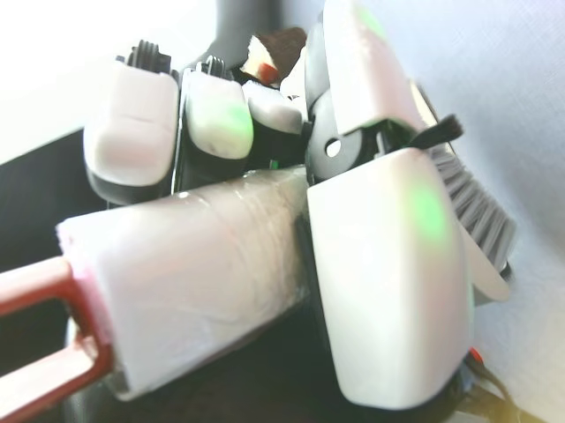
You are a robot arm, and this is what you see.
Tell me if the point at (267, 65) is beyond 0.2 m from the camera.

yes

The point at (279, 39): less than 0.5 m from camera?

yes

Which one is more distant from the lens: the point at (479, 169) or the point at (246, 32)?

the point at (246, 32)

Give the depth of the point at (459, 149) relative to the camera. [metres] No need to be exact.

0.21 m

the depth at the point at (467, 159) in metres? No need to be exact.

0.21 m

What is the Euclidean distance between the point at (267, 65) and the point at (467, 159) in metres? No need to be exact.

0.28 m

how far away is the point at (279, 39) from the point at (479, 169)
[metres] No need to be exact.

0.29 m

